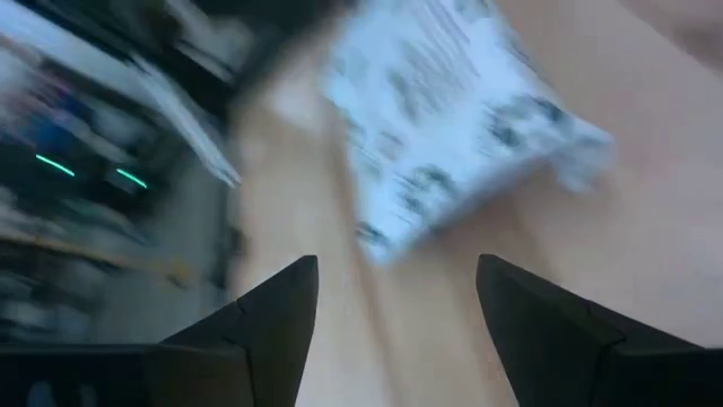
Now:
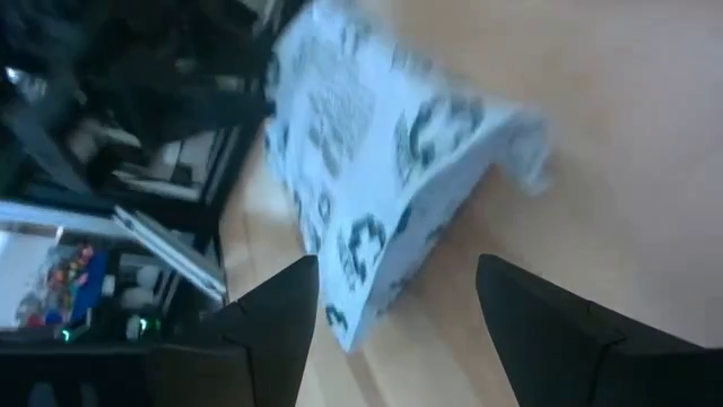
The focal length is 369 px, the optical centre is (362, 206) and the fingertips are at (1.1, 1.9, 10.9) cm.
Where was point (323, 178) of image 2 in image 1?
[398, 120]
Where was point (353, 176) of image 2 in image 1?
[433, 131]
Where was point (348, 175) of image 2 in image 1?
[429, 128]
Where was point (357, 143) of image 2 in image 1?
[447, 105]
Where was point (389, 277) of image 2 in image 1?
[432, 221]
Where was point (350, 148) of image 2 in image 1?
[438, 107]
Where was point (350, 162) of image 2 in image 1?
[434, 118]
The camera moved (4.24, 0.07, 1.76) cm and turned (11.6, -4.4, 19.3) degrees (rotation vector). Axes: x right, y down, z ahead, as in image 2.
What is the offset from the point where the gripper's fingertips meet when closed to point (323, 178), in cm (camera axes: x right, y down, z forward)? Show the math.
Same point in image 1: (398, 120)
Lens distortion: small
With the camera's turn undone = (398, 120) rotated by (-11.6, 4.4, -19.3) degrees = (407, 183)
Parallax in x = 407 - 323 = 84 px
Pixels from centre = 407 - 362 = 45 px
Depth = (focal length * move right - pixels from centre * move ahead) / parallax = (369 * 4.24 - 45 * 1.76) / 84 = (1564.56 - 79.2) / 84 = 1485.36 / 84 = 17.7 cm
Right of the camera = (x - centre x) * depth / focal length = (323 - 362) * 17.7 / 369 = -1.9 cm
Down from the camera = (y - centre y) * depth / focal length = (178 - 206) * 17.7 / 369 = -1.3 cm
From the fingertips = (right, down, depth) - fingertips = (-1.9, -1.3, 17.7) - (1.1, 1.9, 10.9) = (-3.0, -3.2, 6.8) cm
Between the fingers? no
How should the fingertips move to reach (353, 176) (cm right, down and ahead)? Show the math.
Same point in image 1: (433, 131)
Lens distortion: small
With the camera's turn undone = (433, 131) rotated by (-11.6, 4.4, -19.3) degrees = (444, 181)
Parallax in x = 444 - 353 = 91 px
Pixels from centre = 444 - 362 = 82 px
Depth = (focal length * move right - pixels from centre * move ahead) / parallax = (369 * 4.24 - 82 * 1.76) / 91 = (1564.56 - 144.32) / 91 = 1420.24 / 91 = 15.6 cm
Right of the camera = (x - centre x) * depth / focal length = (353 - 362) * 15.6 / 369 = -0.4 cm
Down from the camera = (y - centre y) * depth / focal length = (176 - 206) * 15.6 / 369 = -1.3 cm
From the fingertips = (right, down, depth) - fingertips = (-0.4, -1.3, 15.6) - (1.1, 1.9, 10.9) = (-1.5, -3.2, 4.7) cm
Between the fingers? no
